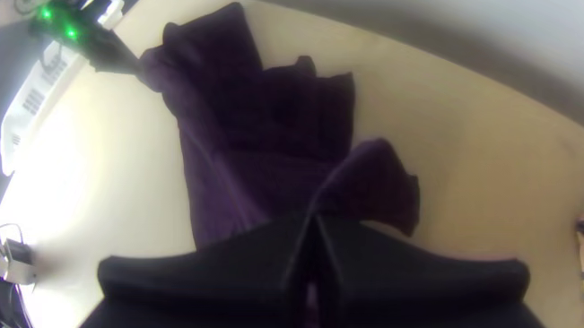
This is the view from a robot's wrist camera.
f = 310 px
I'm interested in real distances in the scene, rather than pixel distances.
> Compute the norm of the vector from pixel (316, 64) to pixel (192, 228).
25.9 centimetres
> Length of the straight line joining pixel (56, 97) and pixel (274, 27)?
56.0 centimetres
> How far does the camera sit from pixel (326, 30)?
41.0 centimetres
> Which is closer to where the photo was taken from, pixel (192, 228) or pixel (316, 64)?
Pixel (192, 228)
